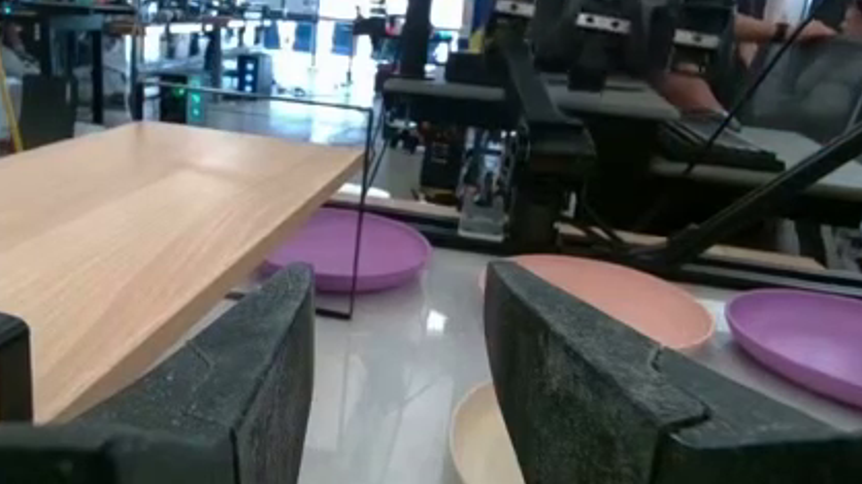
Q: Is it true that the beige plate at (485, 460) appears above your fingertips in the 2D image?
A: No
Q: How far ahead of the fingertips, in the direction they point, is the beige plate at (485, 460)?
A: 0.22 m
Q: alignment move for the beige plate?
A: Right: 0.08 m, down: 0.23 m
